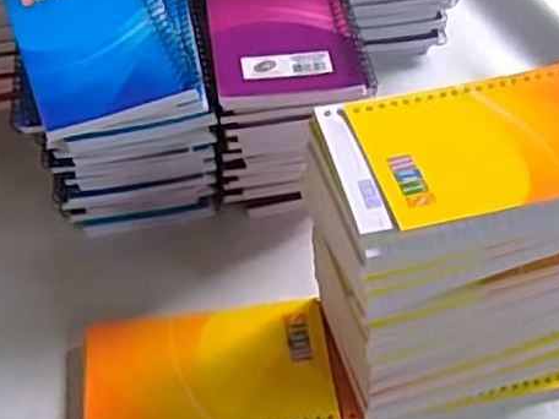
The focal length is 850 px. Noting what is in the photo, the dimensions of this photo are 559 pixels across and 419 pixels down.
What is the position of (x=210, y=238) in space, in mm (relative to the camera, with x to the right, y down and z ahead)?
(-44, 18, 538)

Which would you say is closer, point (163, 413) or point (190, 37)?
point (163, 413)

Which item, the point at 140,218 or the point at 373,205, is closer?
the point at 373,205

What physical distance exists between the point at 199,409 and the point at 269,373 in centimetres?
4.1

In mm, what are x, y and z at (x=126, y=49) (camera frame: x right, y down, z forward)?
(-85, -89, 470)

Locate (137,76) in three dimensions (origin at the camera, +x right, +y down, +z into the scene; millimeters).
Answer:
(-77, -72, 458)

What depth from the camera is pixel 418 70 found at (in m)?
0.646

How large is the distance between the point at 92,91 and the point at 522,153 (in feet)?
0.736

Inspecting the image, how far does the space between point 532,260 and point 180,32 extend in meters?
0.236

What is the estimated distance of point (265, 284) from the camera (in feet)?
1.685

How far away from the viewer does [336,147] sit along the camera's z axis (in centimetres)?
38.5

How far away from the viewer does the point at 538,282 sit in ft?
1.376

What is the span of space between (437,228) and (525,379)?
143 millimetres

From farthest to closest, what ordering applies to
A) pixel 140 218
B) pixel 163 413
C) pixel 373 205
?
pixel 140 218, pixel 163 413, pixel 373 205

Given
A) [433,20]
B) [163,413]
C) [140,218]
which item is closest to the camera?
[163,413]

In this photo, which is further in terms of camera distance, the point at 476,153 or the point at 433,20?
the point at 433,20

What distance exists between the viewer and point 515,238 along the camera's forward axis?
1.226 feet

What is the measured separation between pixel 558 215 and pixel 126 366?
240mm

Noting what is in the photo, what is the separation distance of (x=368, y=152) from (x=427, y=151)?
2.7cm

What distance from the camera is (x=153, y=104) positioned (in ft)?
1.473

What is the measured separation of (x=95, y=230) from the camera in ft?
1.775

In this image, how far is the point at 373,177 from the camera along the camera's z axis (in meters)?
0.372

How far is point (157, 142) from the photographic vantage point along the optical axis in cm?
48.9
